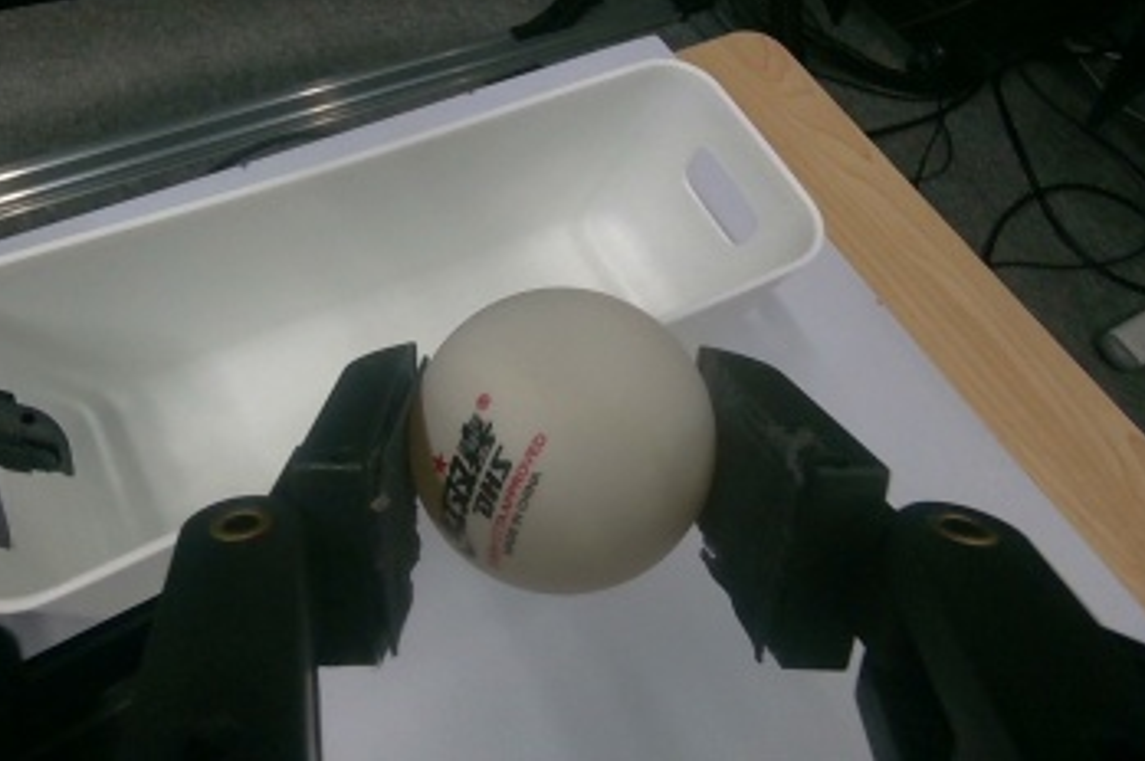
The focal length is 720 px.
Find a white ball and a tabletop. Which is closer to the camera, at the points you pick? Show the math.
White ball: pixel (556, 437), depth ≈ 8.1 cm
Tabletop: pixel (575, 677), depth ≈ 26.2 cm
Compare the depths: 8.1 < 26.2
Answer: white ball
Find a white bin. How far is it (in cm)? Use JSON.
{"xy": [329, 270], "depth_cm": 28.0}
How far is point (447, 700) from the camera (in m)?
0.25
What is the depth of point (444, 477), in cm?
8.6
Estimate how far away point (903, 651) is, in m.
0.07
